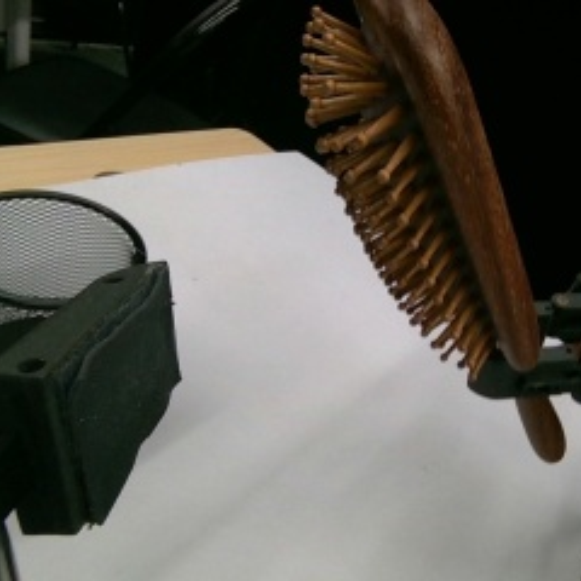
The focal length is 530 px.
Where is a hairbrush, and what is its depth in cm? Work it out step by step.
Pixel: (400, 144)
Edges: (347, 210), (496, 165)
Apparent size = √((496 − 347)² + (210 − 165)²) = 156 px
True size ≈ 4.3 cm
Depth = focal length × true size / apparent size = 530 × 4.3 / 156 = 14.6 cm
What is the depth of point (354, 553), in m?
0.301
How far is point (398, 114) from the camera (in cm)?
13.5
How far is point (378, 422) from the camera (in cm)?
38.5
